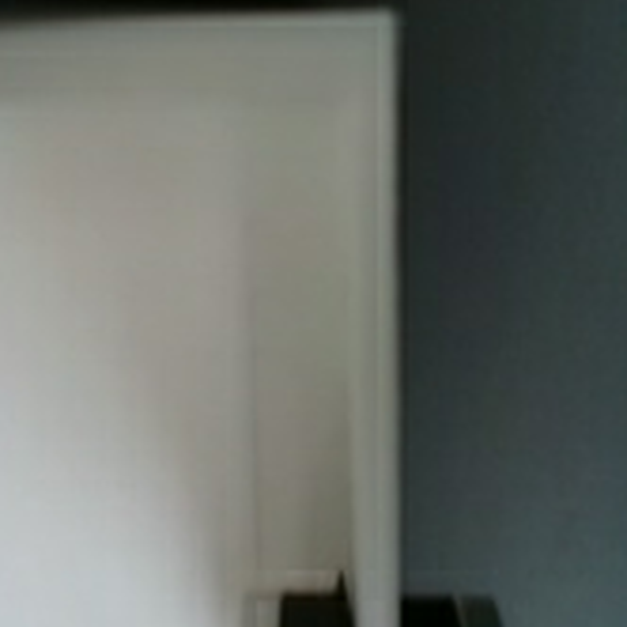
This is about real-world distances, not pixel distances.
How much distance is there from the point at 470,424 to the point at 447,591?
32 millimetres

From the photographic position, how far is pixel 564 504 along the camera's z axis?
188 mm

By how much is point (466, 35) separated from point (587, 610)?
110 millimetres

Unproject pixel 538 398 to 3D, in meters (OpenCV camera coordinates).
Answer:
(0.070, 0.015, 0.185)

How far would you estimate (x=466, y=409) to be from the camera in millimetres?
185

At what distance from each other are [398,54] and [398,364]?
5.2 centimetres

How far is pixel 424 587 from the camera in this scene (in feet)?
0.630

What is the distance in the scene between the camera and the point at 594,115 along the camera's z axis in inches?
6.90

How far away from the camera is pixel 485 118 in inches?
6.92

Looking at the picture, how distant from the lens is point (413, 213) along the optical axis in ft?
0.587

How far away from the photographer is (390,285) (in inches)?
7.05

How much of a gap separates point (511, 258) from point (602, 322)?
0.100ft

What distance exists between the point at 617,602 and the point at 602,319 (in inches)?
2.10

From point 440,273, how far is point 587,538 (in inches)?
2.69

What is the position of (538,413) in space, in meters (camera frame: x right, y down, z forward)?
(0.070, 0.018, 0.185)

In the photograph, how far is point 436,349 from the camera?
0.602ft

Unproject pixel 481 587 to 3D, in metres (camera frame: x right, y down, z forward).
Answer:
(0.054, 0.050, 0.192)

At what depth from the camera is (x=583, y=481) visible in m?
0.187
